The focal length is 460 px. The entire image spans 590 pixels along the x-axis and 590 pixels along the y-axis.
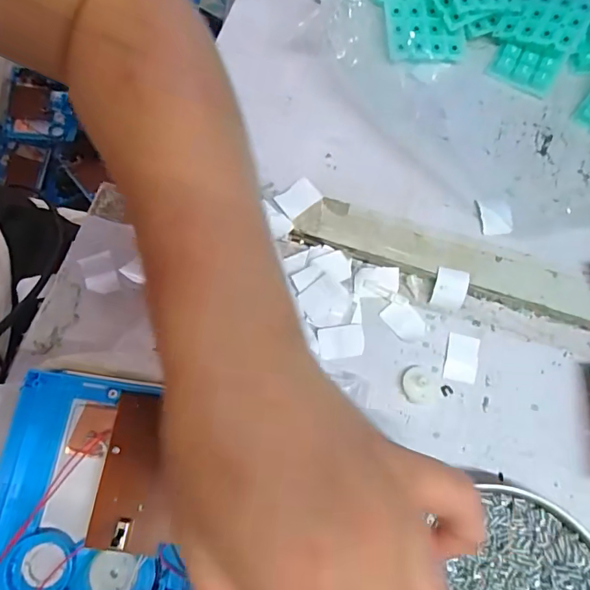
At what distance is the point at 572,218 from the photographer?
319 millimetres

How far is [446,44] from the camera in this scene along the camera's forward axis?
1.129 feet

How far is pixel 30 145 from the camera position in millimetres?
920

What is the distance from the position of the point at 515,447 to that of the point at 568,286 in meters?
0.112

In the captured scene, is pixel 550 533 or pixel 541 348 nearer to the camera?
pixel 550 533

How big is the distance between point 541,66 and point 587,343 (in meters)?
0.206

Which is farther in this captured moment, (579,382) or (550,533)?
(579,382)

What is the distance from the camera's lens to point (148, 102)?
200 millimetres

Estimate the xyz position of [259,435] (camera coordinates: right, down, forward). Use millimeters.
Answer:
(-11, 43, 141)

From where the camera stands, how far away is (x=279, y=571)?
127 millimetres

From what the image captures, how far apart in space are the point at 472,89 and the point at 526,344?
0.637 feet

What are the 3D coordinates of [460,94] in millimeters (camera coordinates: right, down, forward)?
(124, -149, 344)

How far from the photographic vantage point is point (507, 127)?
1.111ft

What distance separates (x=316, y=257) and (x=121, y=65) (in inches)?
6.13

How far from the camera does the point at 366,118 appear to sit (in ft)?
1.103

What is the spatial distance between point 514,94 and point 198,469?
35.1 centimetres

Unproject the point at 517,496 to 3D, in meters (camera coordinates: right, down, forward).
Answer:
(0.124, 0.112, 0.256)

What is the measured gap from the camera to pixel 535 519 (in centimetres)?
25.4

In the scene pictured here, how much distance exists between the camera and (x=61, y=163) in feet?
2.932

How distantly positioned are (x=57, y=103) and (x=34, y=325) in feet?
2.679

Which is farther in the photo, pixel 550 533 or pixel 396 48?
pixel 396 48

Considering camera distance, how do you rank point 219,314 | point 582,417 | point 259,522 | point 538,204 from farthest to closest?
point 538,204, point 582,417, point 219,314, point 259,522

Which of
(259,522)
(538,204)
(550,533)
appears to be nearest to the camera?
(259,522)
